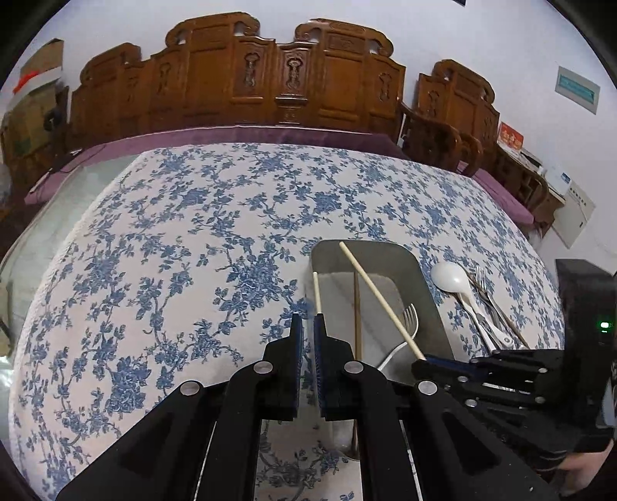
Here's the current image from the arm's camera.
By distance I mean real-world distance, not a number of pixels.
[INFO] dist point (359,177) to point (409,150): 697 millimetres.
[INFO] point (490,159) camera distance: 1172 millimetres.
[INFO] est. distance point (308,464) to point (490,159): 1857 millimetres.
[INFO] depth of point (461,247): 370 millimetres.
